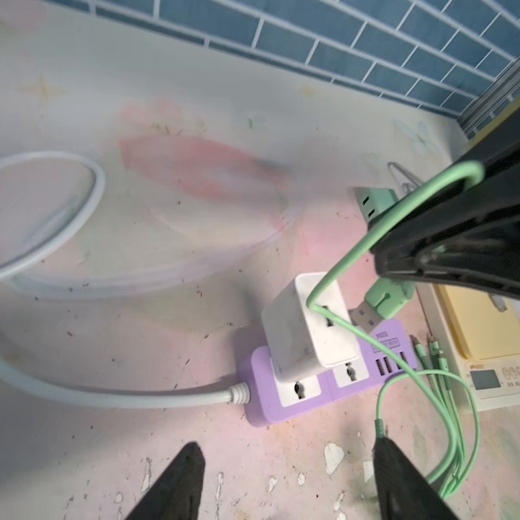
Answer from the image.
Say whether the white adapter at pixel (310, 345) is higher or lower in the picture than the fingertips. higher
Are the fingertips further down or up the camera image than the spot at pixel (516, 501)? up
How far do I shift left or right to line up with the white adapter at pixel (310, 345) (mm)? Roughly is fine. right by 12
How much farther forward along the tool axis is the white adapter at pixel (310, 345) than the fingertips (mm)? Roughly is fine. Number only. 66
